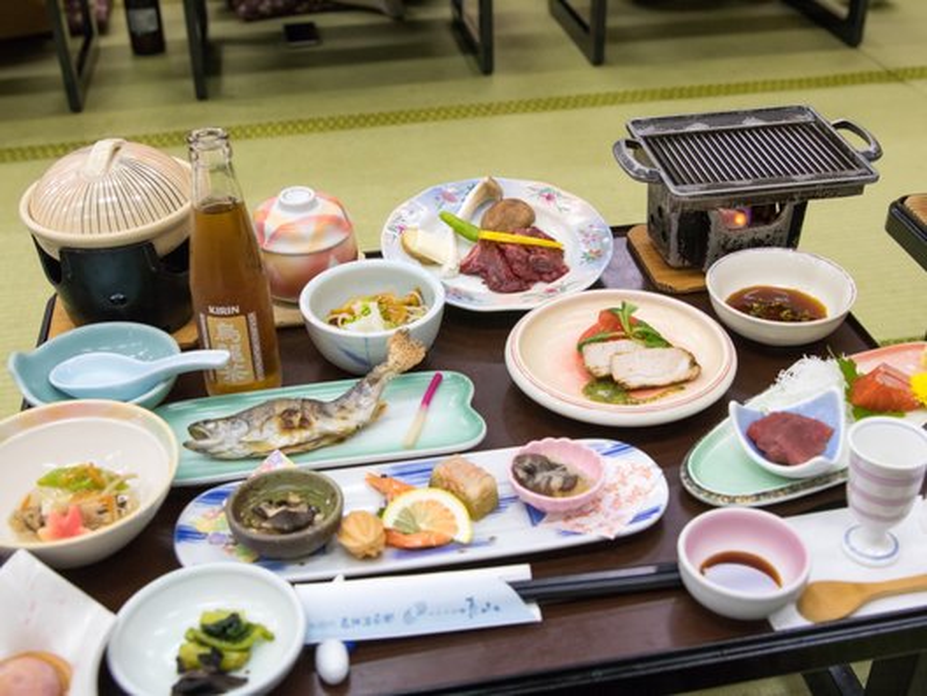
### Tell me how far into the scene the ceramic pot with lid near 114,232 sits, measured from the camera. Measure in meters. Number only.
1.288

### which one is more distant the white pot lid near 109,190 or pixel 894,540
white pot lid near 109,190

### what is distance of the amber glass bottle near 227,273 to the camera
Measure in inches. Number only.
48.3

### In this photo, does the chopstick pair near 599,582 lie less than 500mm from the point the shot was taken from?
No.

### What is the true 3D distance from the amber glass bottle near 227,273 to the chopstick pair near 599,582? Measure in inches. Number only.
14.7

